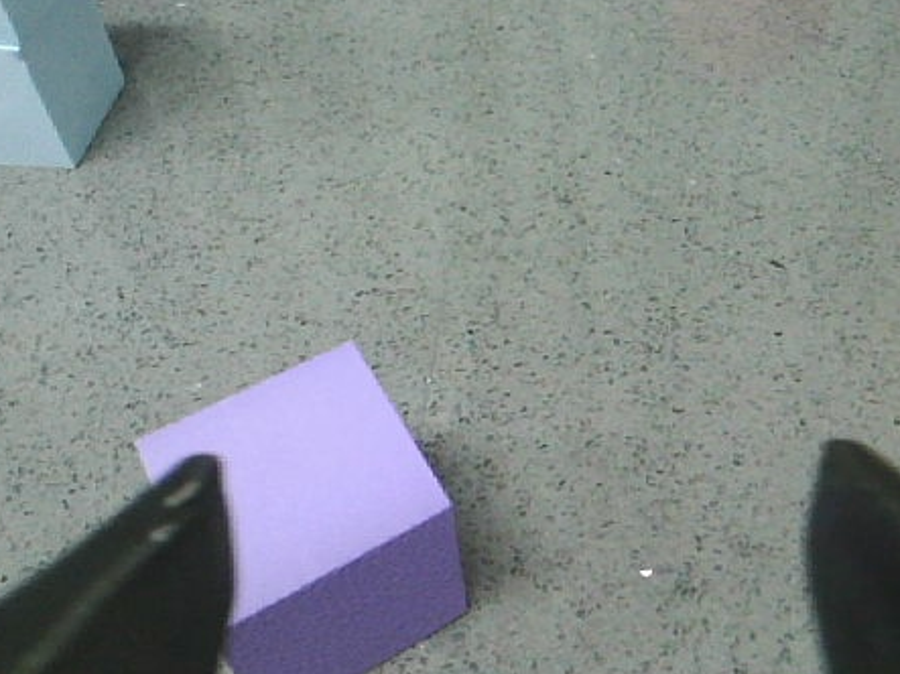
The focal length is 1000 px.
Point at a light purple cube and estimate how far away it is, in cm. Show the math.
Position in the image: (338, 506)
Endpoints: (249, 388), (377, 662)
Size in pixels = sqrt((377 - 249)^2 + (662 - 388)^2) = 302 px
Actual size: about 8.1 cm
Depth = focal length * actual size / size in pixels = 1000 * 8.1 / 302 = 26.8 cm
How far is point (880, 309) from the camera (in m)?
0.357
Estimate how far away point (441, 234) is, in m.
0.388
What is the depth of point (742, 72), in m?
0.454
